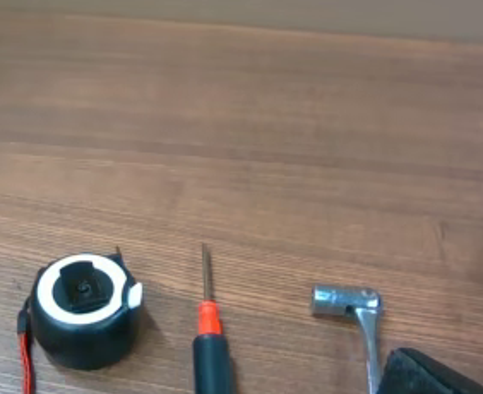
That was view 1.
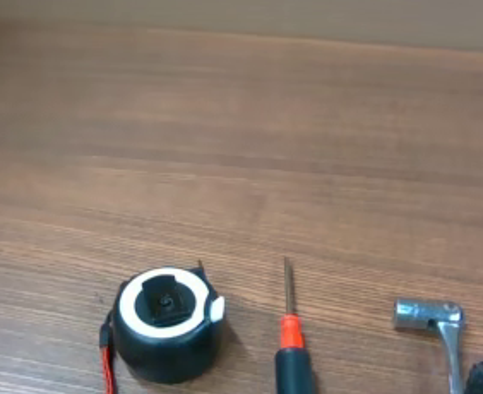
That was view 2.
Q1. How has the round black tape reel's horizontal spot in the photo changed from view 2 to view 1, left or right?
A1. left

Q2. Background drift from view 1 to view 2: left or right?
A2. right

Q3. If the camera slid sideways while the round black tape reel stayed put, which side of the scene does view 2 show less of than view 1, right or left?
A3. right

